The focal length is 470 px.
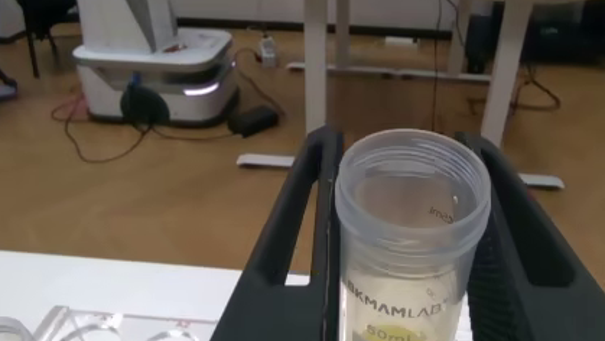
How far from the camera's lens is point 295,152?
1.846 meters

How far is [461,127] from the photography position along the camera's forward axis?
199.4cm

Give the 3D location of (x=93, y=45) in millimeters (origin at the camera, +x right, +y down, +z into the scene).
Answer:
(-828, -501, 1981)

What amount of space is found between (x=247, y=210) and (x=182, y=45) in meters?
0.864

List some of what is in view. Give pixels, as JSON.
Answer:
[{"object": "tube", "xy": [412, 268]}]

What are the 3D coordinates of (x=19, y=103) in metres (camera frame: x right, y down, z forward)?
(-1.262, -0.304, 2.270)

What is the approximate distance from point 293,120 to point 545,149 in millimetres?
1069

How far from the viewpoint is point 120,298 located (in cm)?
34.1

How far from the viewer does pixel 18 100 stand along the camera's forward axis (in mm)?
2301

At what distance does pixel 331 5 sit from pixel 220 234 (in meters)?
2.117

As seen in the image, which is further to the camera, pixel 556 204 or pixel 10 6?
pixel 10 6

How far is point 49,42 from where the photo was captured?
285.7 centimetres

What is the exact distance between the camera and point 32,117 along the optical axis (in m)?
2.142

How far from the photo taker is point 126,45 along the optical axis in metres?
1.957

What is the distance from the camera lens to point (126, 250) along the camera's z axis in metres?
1.416

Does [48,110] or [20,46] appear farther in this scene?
[20,46]

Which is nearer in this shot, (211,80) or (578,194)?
(578,194)

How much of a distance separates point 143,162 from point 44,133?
518 mm
